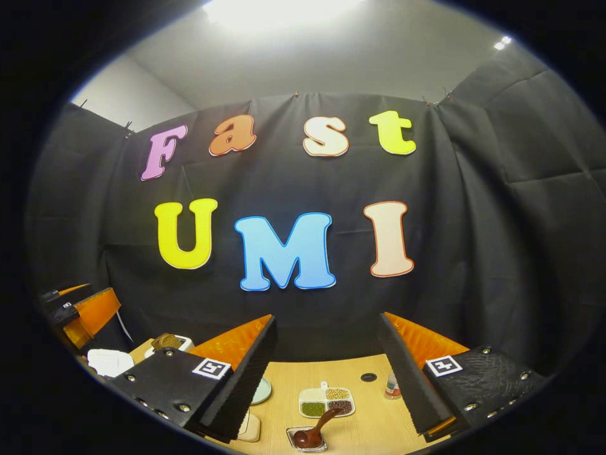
(1) How much distance separates the camera from the spot at 297,188?
(A) 416 millimetres
(B) 1260 millimetres
(C) 724 millimetres
(D) 2193 millimetres
Solution: C
(2) Next, the distance between the spot at 470,133 and the spot at 481,285.
(A) 1202 millimetres
(B) 720 millimetres
(C) 2005 millimetres
Solution: B
(3) If you stretched a string from the spot at 412,144 straight to the spot at 322,213, how long would it be?
(A) 332 millimetres
(B) 916 millimetres
(C) 551 millimetres
(D) 1523 millimetres
Solution: C
